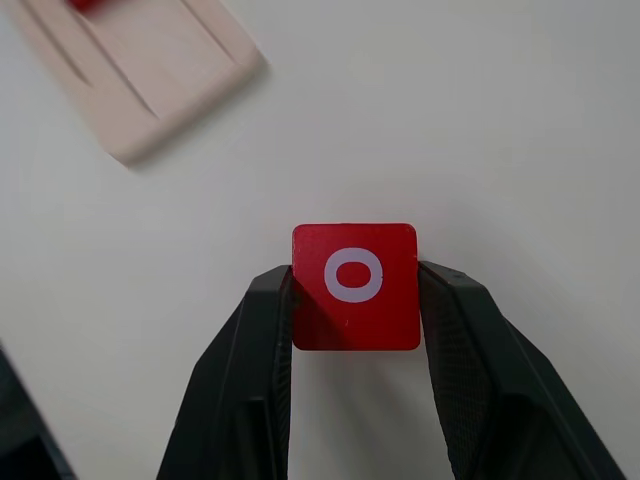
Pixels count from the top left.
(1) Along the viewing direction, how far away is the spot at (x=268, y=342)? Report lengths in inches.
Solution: It's roughly 2.6 inches from the lens.
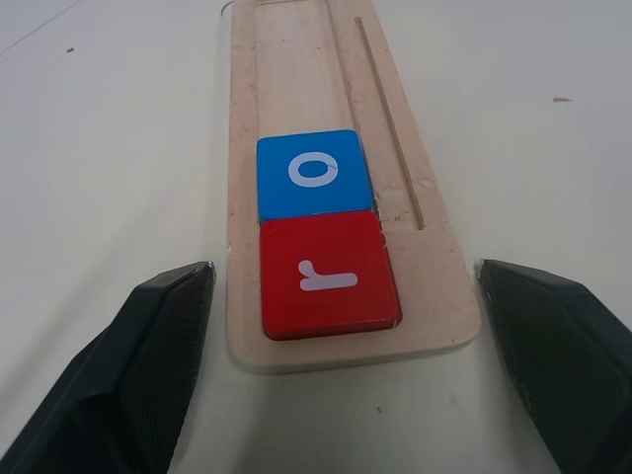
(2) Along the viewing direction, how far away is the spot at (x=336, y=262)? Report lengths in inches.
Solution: It's roughly 3.6 inches from the lens.
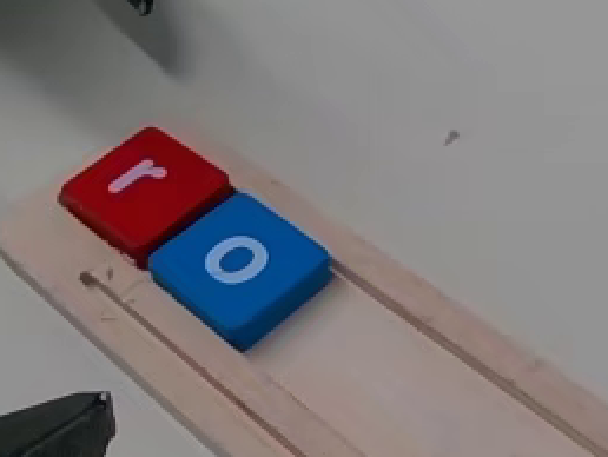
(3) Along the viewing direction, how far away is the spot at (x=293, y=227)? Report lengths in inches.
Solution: It's roughly 8.6 inches from the lens.
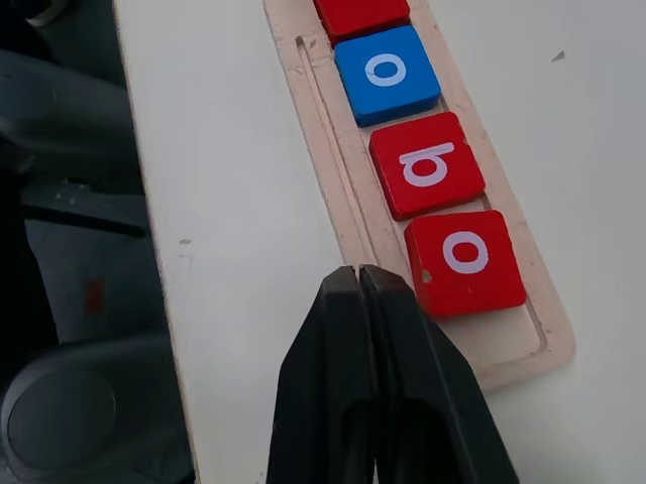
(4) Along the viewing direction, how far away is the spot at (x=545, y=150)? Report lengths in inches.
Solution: It's roughly 5.7 inches from the lens.
